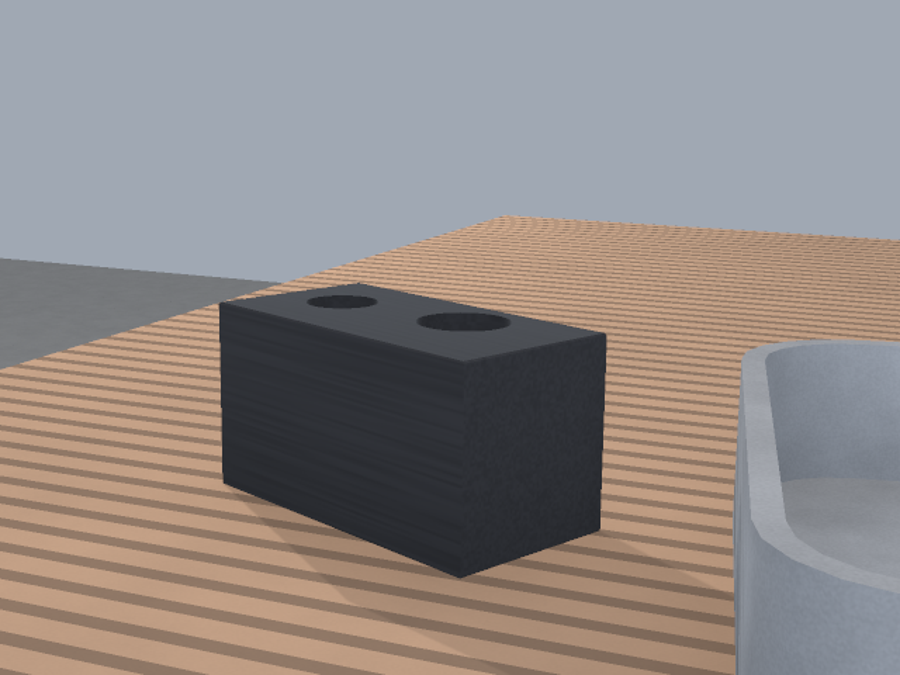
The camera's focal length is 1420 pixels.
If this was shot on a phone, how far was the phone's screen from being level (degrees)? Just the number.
78
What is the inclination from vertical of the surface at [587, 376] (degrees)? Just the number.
0
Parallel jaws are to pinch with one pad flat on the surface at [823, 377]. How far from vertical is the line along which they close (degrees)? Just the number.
90
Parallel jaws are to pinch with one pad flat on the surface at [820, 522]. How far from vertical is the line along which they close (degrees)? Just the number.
0
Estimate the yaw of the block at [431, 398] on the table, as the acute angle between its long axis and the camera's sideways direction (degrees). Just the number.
47
